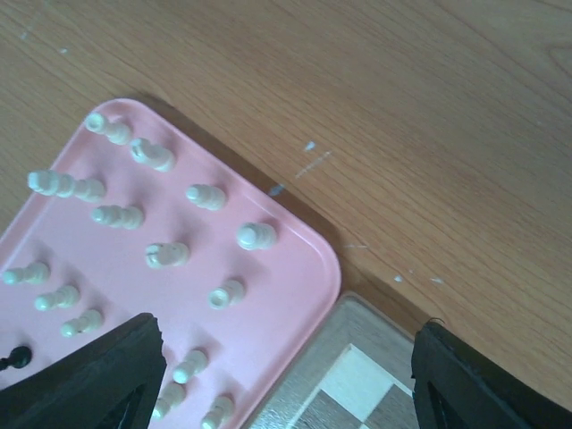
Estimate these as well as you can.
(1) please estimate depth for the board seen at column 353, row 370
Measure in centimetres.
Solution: About 20.6 cm.
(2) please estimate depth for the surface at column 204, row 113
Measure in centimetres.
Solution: About 25.5 cm.
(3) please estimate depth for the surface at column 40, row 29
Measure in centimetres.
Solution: About 27.9 cm.
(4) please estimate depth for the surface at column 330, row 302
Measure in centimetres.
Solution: About 22.0 cm.
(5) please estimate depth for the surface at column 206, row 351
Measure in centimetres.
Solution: About 24.2 cm.
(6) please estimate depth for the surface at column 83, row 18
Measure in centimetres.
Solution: About 27.4 cm.
